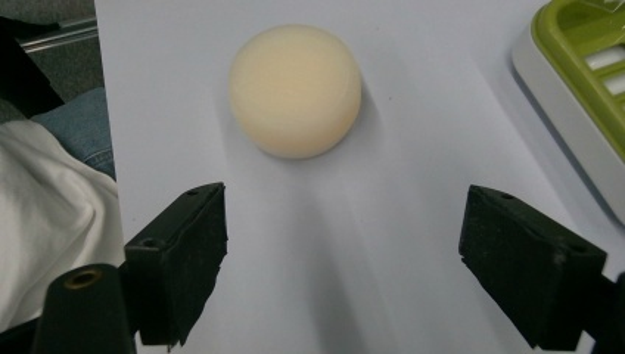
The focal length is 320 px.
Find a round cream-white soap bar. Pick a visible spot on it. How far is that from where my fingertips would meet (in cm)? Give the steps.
Where the fingertips would meet: pixel (337, 201), depth ≈ 11.2 cm
Round cream-white soap bar: pixel (295, 90), depth ≈ 14.4 cm
Forward = object depth - fingertip depth = 14.4 - 11.2 = 3.2 cm
Right of the fingertips ≈ -1.6 cm
Down from the fingertips ≈ -4.8 cm
Total distance = √(forward² + right² + down²) = √(3.2² + (-1.6)² + (-4.8)²) = 6.0 cm
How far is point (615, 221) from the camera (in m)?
0.156
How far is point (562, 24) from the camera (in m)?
0.168
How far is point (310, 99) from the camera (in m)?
0.142
